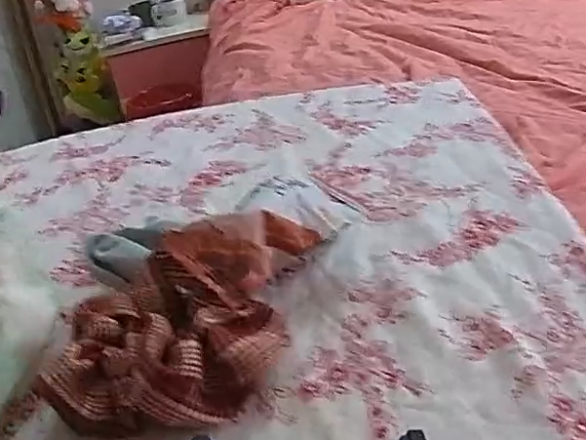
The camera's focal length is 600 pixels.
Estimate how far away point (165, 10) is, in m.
2.030
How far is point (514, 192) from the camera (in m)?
0.313
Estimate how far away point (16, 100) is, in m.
2.064
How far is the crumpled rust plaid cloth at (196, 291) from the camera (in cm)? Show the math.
Physical span ≈ 9.3 cm
Edge pixels: (131, 434), (232, 214)
Apparent span = √((232 - 131)² + (434 - 214)²) = 242 px
Depth = focal length × physical span / apparent span = 600 × 9.3 / 242 = 23.1 cm
